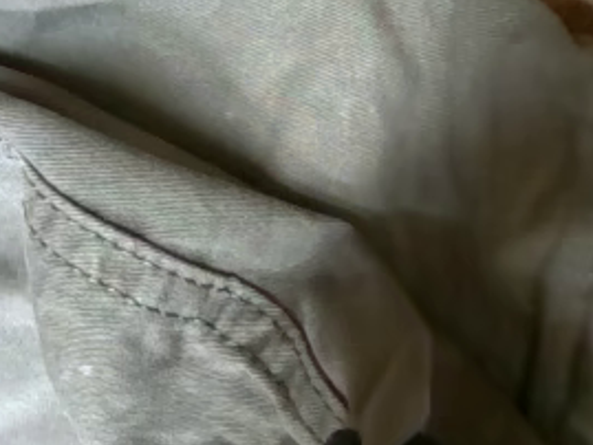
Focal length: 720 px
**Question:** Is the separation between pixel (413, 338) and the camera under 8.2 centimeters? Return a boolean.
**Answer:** false

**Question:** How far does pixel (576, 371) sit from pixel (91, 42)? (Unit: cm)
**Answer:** Somewhere around 10.0 centimeters.

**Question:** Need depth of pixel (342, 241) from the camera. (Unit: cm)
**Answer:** Roughly 12.2 centimeters from the viewpoint.

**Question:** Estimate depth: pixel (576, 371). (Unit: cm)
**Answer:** About 11.4 centimeters from the camera.

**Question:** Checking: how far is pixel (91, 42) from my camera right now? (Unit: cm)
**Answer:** Around 12.8 centimeters.

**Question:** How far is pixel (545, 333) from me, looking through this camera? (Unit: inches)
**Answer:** Its depth is about 4.5 inches.

